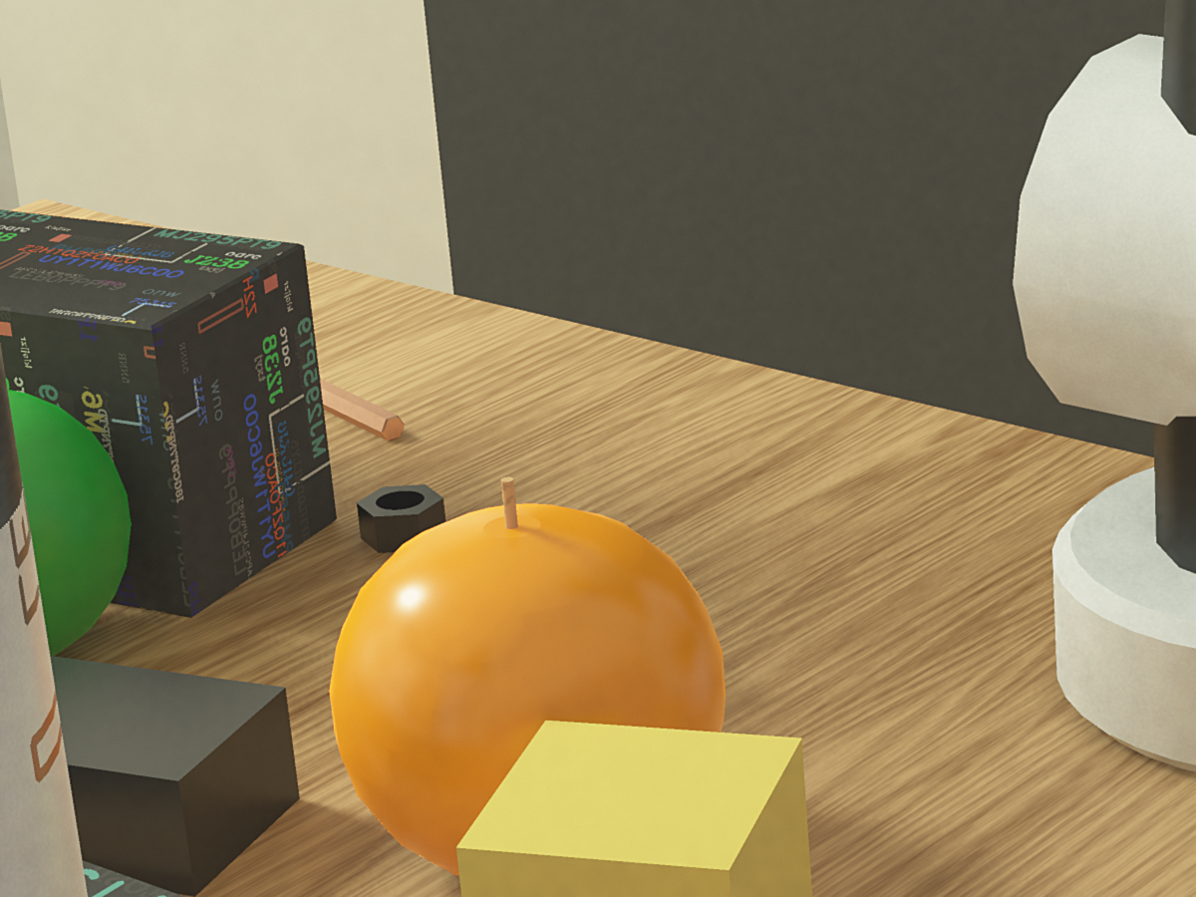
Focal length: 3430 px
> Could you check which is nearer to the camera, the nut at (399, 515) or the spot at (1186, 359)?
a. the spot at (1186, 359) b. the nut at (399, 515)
a
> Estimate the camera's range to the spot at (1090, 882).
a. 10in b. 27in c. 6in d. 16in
b
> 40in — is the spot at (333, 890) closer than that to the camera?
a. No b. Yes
b
